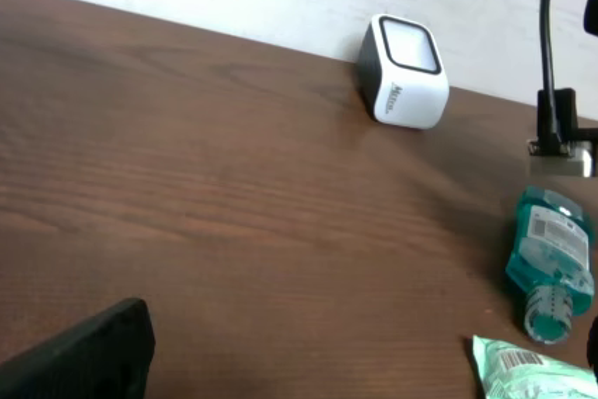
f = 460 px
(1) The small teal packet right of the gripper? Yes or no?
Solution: Yes.
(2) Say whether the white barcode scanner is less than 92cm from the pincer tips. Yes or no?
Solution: Yes.
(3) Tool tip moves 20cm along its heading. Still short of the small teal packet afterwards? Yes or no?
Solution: No.
